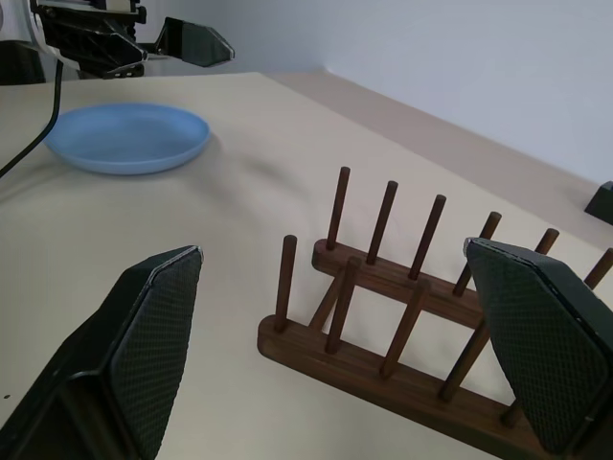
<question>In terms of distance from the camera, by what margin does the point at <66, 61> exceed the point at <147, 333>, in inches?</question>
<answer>Approximately 7.6 inches</answer>
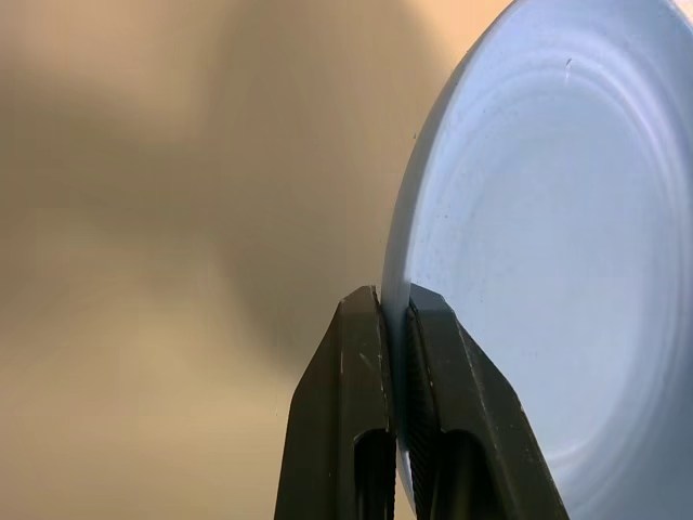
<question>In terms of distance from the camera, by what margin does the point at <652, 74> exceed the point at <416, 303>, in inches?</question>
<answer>Approximately 2.9 inches</answer>
